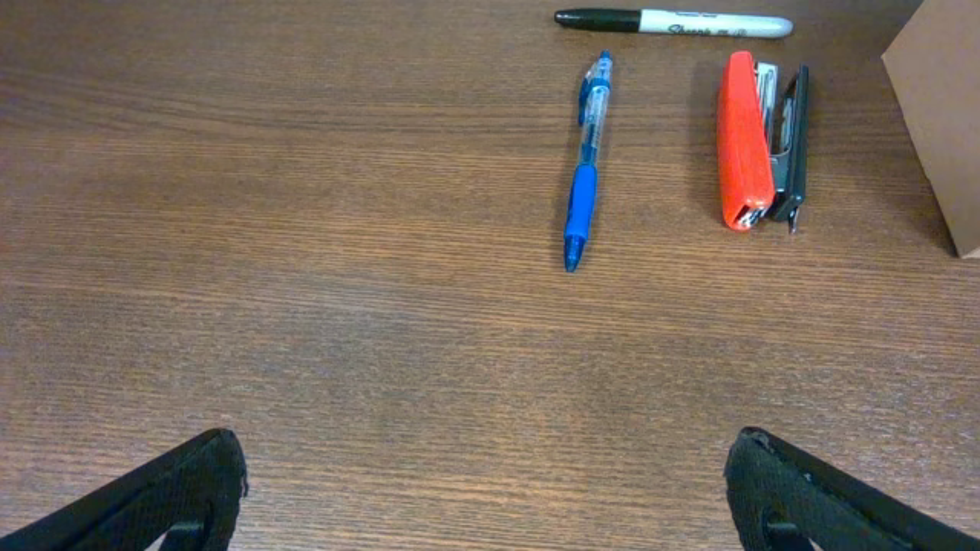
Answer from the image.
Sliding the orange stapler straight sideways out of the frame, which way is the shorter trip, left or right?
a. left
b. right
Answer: b.
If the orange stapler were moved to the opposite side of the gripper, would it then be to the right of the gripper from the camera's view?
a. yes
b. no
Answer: b.
